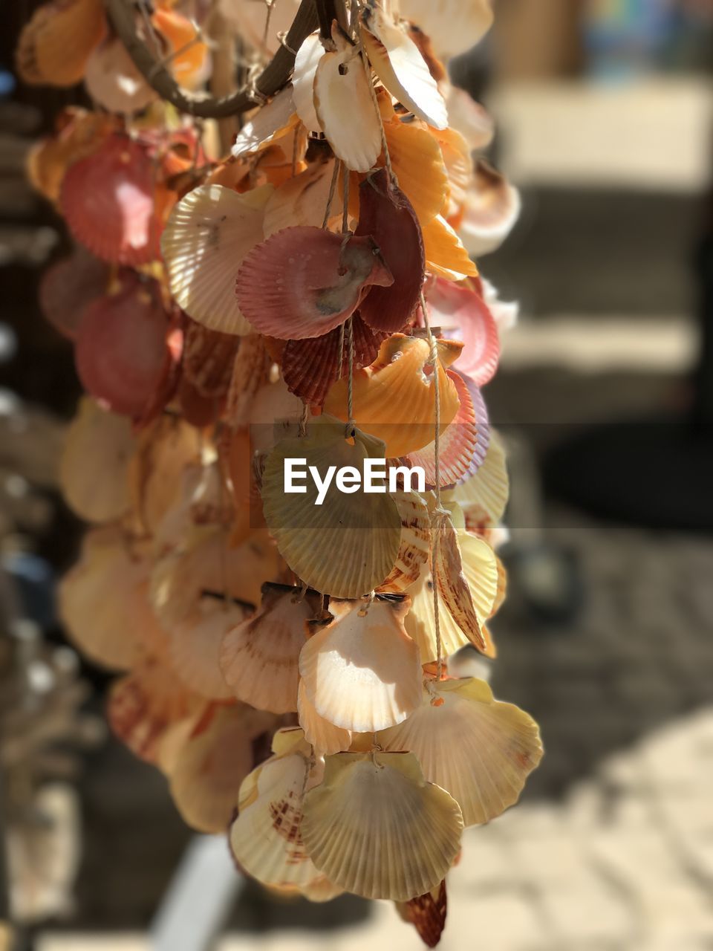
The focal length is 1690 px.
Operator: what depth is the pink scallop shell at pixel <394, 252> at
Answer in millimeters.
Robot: Close to 539 millimeters.
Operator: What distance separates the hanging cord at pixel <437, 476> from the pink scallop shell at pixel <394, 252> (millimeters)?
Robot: Somewhere around 74 millimeters.
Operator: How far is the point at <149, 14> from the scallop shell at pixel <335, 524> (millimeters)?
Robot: I'd say 249 millimeters.
